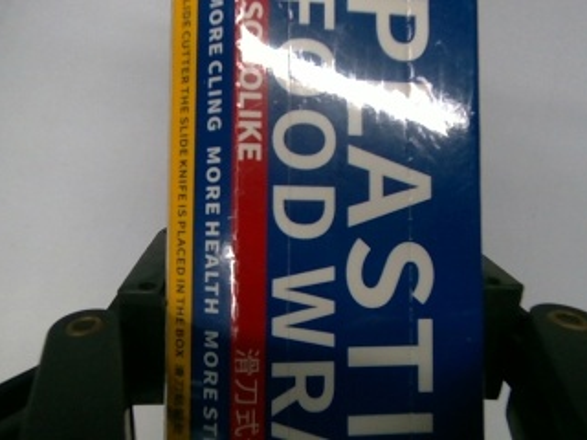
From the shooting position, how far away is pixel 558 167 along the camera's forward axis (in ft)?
0.681

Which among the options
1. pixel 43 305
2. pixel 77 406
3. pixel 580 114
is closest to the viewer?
pixel 77 406

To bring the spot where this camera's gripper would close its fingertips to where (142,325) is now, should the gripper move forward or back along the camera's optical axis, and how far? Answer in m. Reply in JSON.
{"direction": "back", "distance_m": 0.049}

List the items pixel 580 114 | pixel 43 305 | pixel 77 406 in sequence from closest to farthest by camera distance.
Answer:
1. pixel 77 406
2. pixel 43 305
3. pixel 580 114

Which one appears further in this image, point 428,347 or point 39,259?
point 39,259

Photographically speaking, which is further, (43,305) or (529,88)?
(529,88)

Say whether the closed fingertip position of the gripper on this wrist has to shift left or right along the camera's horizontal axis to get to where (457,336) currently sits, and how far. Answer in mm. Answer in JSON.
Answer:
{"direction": "right", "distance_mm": 22}

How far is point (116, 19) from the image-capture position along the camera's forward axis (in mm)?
212

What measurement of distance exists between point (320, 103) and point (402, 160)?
14 millimetres

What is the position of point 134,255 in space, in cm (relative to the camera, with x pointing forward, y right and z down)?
(19.5, -8.0, 1.8)

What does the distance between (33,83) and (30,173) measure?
50 mm

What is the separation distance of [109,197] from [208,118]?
163 mm

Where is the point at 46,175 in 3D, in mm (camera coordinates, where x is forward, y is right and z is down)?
(199, -129, -24)

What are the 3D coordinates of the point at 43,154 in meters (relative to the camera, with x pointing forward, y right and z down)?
(0.201, -0.132, -0.034)

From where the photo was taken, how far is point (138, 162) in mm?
201

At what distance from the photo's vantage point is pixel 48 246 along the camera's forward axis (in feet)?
0.637

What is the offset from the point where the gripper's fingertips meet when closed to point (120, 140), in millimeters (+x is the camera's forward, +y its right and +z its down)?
(90, -92, -48)

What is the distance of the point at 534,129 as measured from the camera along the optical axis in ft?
0.688

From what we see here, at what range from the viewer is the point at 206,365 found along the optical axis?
0.187 feet

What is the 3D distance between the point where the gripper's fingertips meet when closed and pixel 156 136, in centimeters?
12.6

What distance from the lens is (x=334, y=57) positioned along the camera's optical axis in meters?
0.057

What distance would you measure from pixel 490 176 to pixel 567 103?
0.057 m

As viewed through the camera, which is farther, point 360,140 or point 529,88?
point 529,88

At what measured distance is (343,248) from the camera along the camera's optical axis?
57 millimetres

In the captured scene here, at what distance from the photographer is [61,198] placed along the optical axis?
19.8 centimetres

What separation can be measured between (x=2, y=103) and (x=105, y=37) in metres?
0.066
